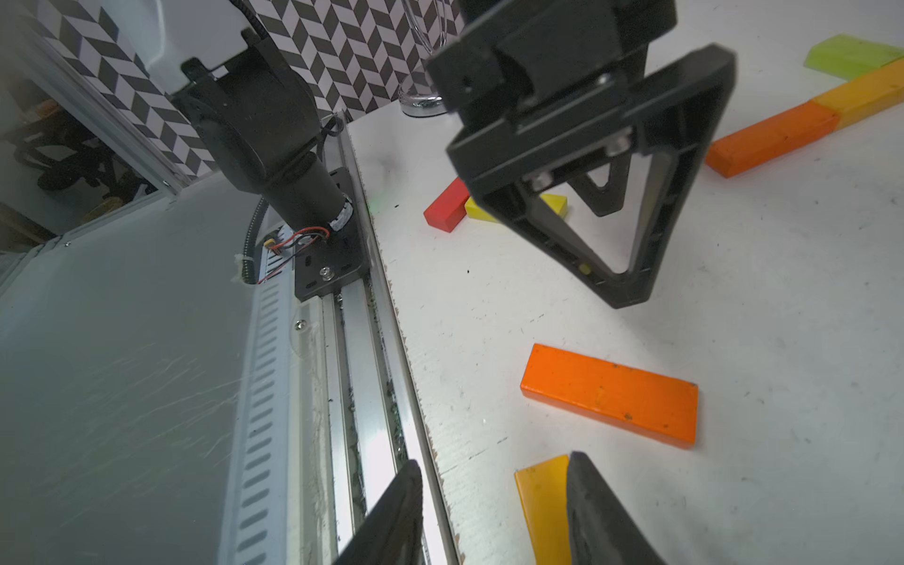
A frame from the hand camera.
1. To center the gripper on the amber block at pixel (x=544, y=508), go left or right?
right
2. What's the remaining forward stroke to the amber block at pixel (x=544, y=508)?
approx. 27 millimetres
